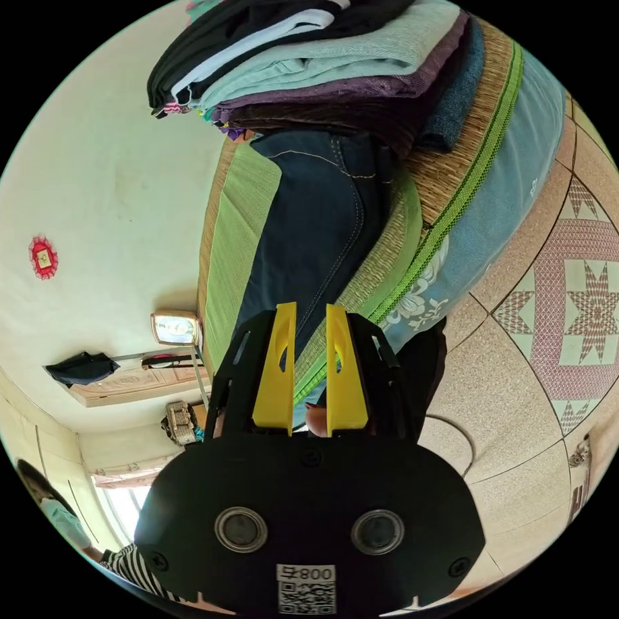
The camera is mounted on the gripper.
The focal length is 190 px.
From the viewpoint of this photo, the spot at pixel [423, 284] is 16 centimetres away.
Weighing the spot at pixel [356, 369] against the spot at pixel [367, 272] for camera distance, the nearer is the spot at pixel [356, 369].
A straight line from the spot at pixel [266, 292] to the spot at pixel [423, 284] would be 27 centimetres long.
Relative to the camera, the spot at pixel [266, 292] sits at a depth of 35 centimetres.
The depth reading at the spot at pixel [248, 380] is 7 centimetres.
